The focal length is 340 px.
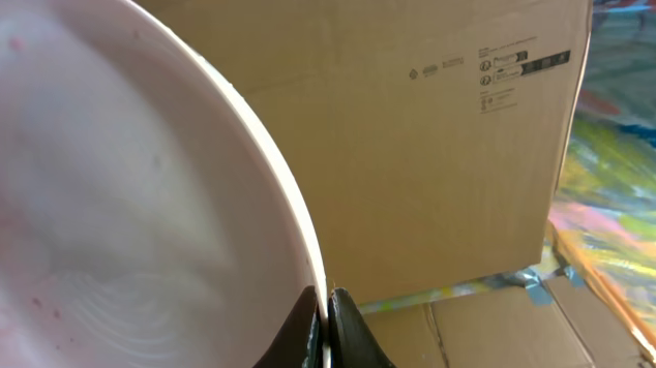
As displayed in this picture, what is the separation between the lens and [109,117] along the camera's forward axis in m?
0.103

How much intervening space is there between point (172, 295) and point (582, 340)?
107.0 cm

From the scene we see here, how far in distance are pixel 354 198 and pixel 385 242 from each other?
14.7 cm

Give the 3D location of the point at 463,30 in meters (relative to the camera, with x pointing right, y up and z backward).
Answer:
(0.181, 0.206, -0.448)

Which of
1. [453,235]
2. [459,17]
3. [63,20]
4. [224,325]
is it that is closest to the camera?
[63,20]

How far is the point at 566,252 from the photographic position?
1025 millimetres

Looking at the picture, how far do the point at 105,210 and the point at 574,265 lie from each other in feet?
3.983

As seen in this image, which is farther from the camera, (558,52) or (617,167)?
(617,167)

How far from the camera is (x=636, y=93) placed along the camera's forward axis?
57.75 inches

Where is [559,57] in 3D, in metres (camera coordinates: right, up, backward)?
(0.327, 0.179, -0.473)

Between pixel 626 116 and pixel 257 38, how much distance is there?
1615 mm

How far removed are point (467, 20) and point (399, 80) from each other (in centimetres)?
11.3

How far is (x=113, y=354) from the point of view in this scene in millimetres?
133

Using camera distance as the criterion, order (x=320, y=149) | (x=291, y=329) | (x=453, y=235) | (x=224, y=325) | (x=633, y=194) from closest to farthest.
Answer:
(x=291, y=329), (x=224, y=325), (x=320, y=149), (x=453, y=235), (x=633, y=194)

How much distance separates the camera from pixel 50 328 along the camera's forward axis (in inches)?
5.31

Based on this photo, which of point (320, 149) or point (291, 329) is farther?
point (320, 149)

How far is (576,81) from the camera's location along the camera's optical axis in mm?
497

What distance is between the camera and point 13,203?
0.126 meters

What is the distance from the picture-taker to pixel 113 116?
10.2cm

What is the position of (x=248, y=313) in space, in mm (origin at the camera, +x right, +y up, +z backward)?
(-26, -43, -111)

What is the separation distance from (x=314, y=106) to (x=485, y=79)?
257 millimetres

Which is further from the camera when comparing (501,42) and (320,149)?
(320,149)

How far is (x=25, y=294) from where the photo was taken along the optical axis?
135mm
